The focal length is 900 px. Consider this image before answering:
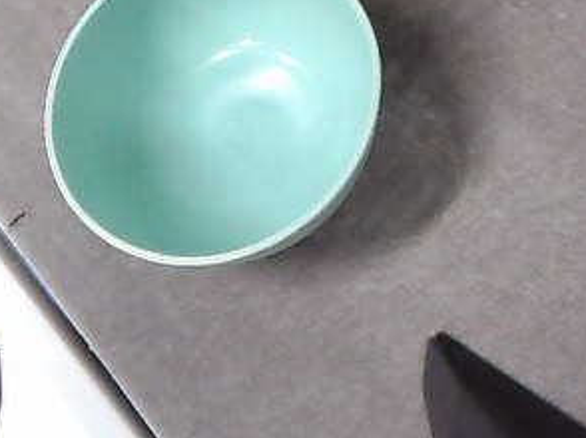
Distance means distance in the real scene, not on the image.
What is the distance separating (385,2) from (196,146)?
9.4 centimetres

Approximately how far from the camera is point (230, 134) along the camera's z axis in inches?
13.89

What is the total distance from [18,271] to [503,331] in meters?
0.190

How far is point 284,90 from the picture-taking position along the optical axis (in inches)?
13.74

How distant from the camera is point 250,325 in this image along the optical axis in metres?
0.337

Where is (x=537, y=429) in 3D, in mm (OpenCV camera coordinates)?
(25, 22, 98)

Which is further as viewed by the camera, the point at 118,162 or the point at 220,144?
the point at 220,144

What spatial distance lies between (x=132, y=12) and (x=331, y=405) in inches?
6.29

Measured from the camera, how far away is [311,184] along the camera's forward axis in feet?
1.099

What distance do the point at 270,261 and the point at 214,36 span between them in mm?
90

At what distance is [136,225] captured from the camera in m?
0.308

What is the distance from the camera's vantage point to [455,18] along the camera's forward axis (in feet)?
1.140

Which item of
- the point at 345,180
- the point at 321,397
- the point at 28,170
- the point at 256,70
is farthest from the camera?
the point at 28,170

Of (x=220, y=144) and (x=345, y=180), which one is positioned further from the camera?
(x=220, y=144)

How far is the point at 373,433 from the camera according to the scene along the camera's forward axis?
318 mm

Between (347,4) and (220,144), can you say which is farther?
(220,144)

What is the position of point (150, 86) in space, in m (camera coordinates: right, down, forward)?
(-0.056, -0.052, 0.346)

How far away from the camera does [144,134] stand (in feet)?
1.134

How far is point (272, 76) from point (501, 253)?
0.356ft

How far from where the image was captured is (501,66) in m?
0.338

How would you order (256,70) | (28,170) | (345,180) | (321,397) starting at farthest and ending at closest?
(28,170) > (256,70) > (321,397) > (345,180)

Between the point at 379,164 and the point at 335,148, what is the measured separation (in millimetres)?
21

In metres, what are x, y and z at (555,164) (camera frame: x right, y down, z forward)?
(0.091, -0.020, 0.325)
